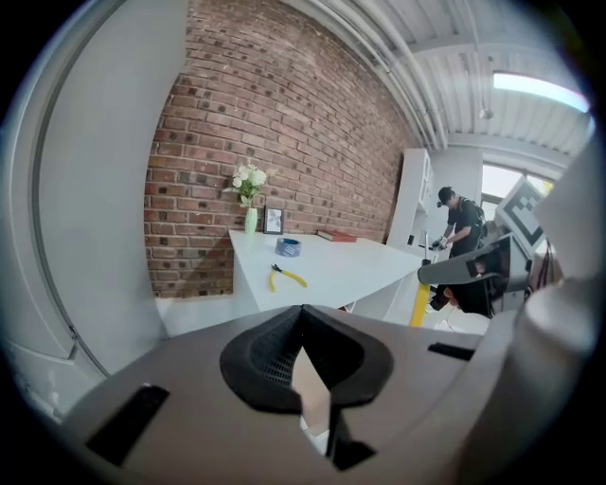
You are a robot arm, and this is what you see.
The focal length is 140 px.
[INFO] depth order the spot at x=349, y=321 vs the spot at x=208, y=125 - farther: the spot at x=208, y=125
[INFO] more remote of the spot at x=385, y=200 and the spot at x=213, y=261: the spot at x=385, y=200
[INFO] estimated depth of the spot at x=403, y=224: 154.2 cm
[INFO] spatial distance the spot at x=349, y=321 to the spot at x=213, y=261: 75.8 cm
